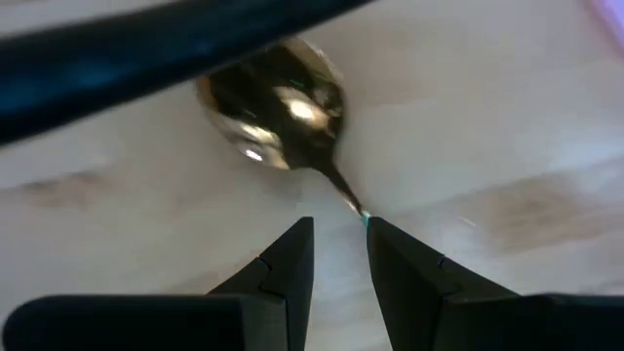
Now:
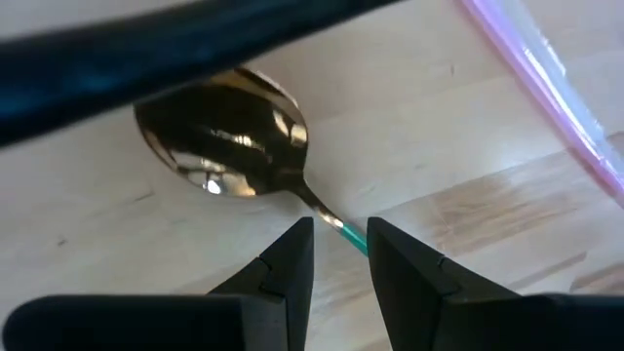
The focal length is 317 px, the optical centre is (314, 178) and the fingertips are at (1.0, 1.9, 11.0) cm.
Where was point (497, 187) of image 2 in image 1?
[558, 187]
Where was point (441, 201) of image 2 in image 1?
[488, 198]
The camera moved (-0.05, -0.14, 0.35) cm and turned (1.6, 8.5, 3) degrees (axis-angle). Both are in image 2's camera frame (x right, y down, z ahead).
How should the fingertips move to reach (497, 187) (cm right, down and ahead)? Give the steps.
Match in image 1: (558, 187)
Lens distortion: small
With the camera's turn undone = (558, 187) rotated by (-1.6, -8.5, -3) degrees = (491, 184)
Shift in x = 491 − 497 = -6 px, too small to triangulate
Depth ≈ 15.2 cm
Right of the camera = (x − centre x) × depth ÷ focal length = (497 − 314) × 15.2 ÷ 317 = 8.8 cm
Down from the camera = (y − centre y) × depth ÷ focal length = (187 − 178) × 15.2 ÷ 317 = 0.4 cm
Offset = (right, down, depth) − fingertips = (8.8, 0.4, 15.2) − (1.0, 1.9, 11.0) = (7.8, -1.5, 4.2) cm
Is that point where the fingertips would close? no
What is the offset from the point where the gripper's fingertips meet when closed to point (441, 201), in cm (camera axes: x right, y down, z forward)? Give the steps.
Match in image 1: (488, 198)
Lens distortion: small
With the camera's turn undone = (488, 198) rotated by (-1.6, -8.5, -3) degrees = (432, 198)
Shift in x = 432 − 441 = -9 px, too small to triangulate
Depth ≈ 14.2 cm
Right of the camera = (x − centre x) × depth ÷ focal length = (441 − 314) × 14.2 ÷ 317 = 5.7 cm
Down from the camera = (y − centre y) × depth ÷ focal length = (201 − 178) × 14.2 ÷ 317 = 1.0 cm
Offset = (right, down, depth) − fingertips = (5.7, 1.0, 14.2) − (1.0, 1.9, 11.0) = (4.7, -0.9, 3.2) cm
Is that point where the fingertips would close? no
